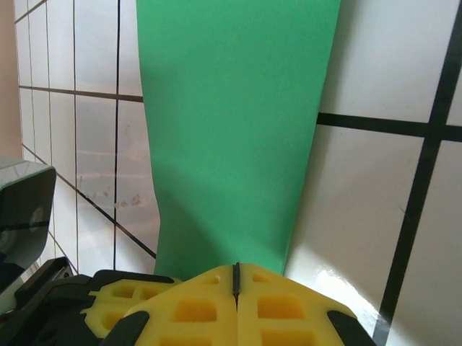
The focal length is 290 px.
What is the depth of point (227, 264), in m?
0.140
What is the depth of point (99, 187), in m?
0.250
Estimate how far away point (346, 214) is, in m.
0.094
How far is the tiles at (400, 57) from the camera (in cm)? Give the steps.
Real span ≈ 3.2 cm
Opposite edges: (333, 44), (442, 66)
Span in pixels = √((442 − 333)² + (66 − 44)²) = 111 px
Distance = focal length × real span / span in pixels = 290 × 3.2 / 111 = 8.4 cm
